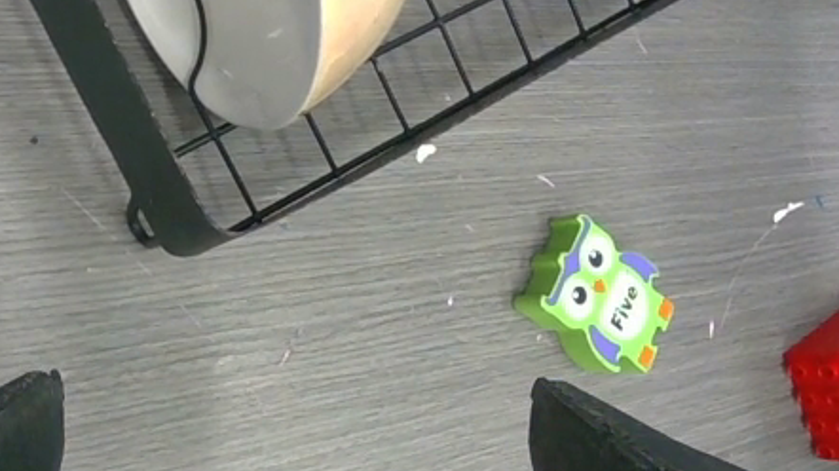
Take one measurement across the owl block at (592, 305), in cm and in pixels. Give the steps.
True span ≈ 5.2 cm
Edge pixels: (563, 347), (631, 253)
Span in pixels = √((631 - 563)² + (347 - 253)²) = 116 px
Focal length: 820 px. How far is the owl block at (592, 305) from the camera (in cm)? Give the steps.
Depth = focal length × true span / span in pixels = 820 × 5.2 / 116 = 36.8 cm
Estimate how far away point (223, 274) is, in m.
0.302
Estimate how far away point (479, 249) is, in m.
0.352
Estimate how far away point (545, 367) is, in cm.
36.5
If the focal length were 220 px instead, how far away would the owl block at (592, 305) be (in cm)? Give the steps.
Depth = focal length × true span / span in pixels = 220 × 5.2 / 116 = 9.9 cm
